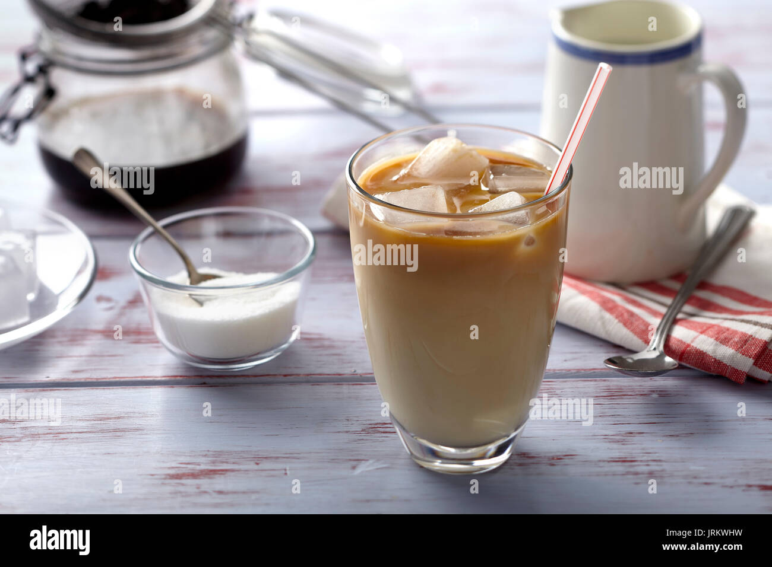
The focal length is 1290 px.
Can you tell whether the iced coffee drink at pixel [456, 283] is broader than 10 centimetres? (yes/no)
No.
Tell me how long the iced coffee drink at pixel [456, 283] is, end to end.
Approximately 13 centimetres.
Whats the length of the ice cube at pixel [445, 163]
Approximately 3 centimetres.
